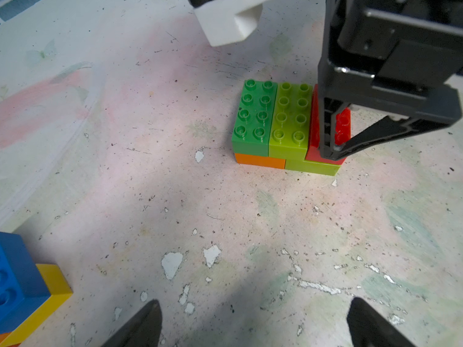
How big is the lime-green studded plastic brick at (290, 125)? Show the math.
Physical span: about 6.3 cm
Edges: (286, 159), (295, 84)
Span in the image = sqrt((295 - 286)^2 + (159 - 84)^2) = 76 px
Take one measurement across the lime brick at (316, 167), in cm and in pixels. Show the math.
Physical span: about 4.7 cm
Edges: (285, 163), (338, 170)
Span in the image = sqrt((338 - 285)^2 + (170 - 163)^2) = 53 px
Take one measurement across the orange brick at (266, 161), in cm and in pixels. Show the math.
Physical span: about 4.6 cm
Edges: (236, 157), (285, 164)
Span in the image = sqrt((285 - 236)^2 + (164 - 157)^2) = 49 px
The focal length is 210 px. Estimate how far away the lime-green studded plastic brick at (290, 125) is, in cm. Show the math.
Distance from the camera = focal length * physical span / span in the image = 210 * 6.3 / 76 = 17.4 cm
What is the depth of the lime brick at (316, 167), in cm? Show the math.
Distance from the camera = focal length * physical span / span in the image = 210 * 4.7 / 53 = 18.6 cm
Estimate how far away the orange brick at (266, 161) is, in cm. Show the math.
Distance from the camera = focal length * physical span / span in the image = 210 * 4.6 / 49 = 19.7 cm
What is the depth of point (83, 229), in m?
0.193
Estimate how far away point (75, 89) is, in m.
0.255
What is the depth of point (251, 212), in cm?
18.6
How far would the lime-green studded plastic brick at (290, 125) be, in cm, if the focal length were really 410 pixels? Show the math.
Distance from the camera = focal length * physical span / span in the image = 410 * 6.3 / 76 = 34.0 cm
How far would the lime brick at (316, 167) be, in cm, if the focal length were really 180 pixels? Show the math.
Distance from the camera = focal length * physical span / span in the image = 180 * 4.7 / 53 = 16.0 cm
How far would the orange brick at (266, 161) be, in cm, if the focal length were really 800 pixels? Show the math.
Distance from the camera = focal length * physical span / span in the image = 800 * 4.6 / 49 = 75.1 cm
